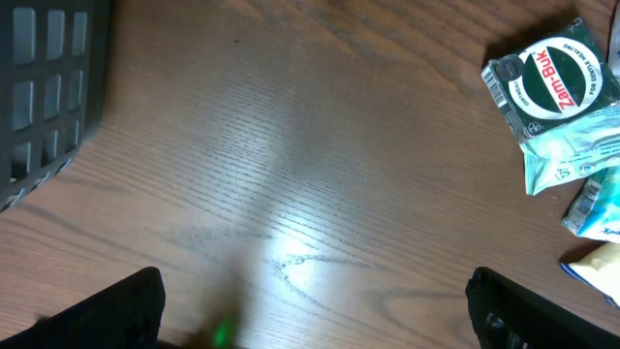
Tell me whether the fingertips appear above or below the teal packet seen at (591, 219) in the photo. Below
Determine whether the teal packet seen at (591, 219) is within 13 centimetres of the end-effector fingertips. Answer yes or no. No
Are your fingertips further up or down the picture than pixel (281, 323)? Up
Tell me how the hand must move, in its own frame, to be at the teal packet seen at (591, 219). Right 23.8 centimetres / down 7.8 centimetres / forward 15.1 centimetres
